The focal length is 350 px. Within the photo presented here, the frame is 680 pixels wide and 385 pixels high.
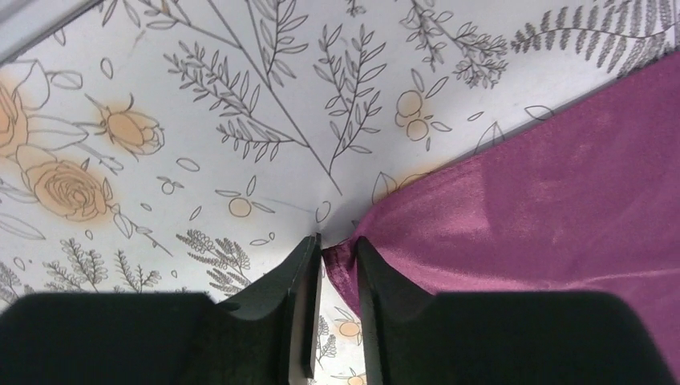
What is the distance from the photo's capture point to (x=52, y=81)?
0.112m

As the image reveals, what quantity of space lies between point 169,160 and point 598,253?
0.191 metres

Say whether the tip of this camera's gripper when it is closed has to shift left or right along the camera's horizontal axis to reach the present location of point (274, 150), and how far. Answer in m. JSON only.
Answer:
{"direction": "left", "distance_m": 0.023}

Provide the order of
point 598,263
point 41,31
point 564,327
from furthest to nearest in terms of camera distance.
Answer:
1. point 598,263
2. point 41,31
3. point 564,327

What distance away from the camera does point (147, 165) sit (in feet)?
0.422

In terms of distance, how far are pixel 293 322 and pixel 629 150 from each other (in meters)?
0.146

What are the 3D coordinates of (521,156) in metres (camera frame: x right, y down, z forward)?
(0.070, -0.016, 0.133)

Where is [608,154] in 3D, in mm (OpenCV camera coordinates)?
(106, -17, 135)

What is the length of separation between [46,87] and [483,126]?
152 millimetres

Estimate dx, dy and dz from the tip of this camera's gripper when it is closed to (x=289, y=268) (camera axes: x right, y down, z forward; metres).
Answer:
(-0.013, 0.002, -0.048)

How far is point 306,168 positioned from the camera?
0.436ft

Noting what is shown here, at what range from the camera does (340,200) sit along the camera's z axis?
0.462 ft

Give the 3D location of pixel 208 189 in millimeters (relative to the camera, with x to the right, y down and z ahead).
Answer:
(-53, -3, 135)

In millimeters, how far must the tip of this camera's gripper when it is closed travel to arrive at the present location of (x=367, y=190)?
26

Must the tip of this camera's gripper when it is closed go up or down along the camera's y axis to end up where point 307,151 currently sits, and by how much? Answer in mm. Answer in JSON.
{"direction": "up", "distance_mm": 35}

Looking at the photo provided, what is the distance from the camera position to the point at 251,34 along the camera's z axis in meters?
0.109

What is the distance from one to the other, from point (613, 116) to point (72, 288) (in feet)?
0.781

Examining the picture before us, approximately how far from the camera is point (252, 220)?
0.143 meters

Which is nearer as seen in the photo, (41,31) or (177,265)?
(41,31)

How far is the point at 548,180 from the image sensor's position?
0.458 ft

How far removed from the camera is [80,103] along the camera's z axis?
0.116 m

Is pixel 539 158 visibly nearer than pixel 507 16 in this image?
No

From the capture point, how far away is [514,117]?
0.127 meters

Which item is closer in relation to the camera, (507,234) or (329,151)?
(329,151)

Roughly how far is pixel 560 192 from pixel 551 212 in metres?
0.010

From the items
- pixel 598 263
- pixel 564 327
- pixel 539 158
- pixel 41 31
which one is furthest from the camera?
pixel 598 263

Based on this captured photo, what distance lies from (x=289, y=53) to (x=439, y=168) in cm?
7.0
